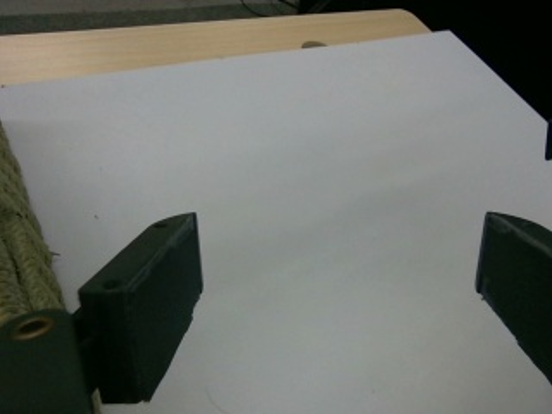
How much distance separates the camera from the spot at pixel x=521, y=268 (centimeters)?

7.8 centimeters or so.

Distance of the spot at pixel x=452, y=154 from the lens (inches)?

Looks like 16.5 inches.

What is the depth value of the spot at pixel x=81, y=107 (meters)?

Somewhere near 0.346 meters.

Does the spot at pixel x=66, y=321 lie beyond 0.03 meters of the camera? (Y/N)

Y

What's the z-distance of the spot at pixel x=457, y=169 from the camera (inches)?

Somewhere near 15.9 inches.

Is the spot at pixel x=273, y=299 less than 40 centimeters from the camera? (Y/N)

Y

